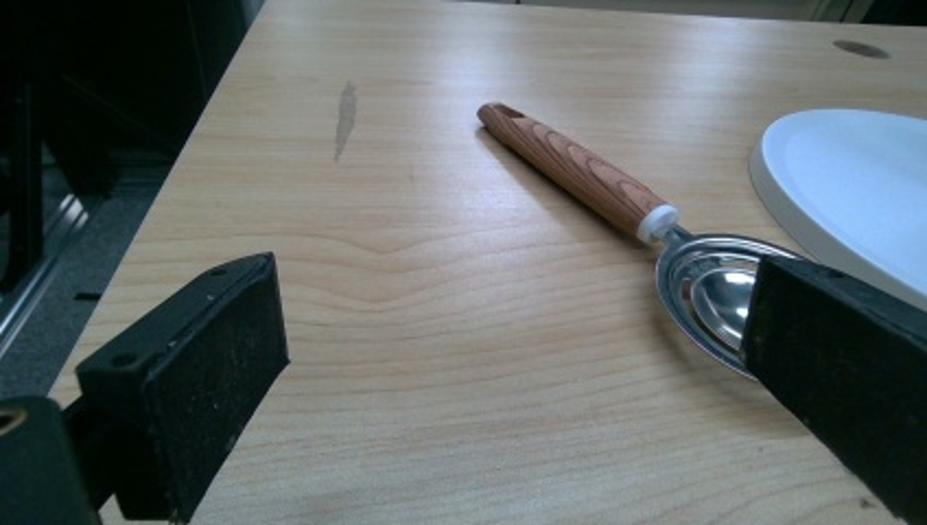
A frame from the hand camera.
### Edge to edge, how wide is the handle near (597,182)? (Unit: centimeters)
about 1.9cm

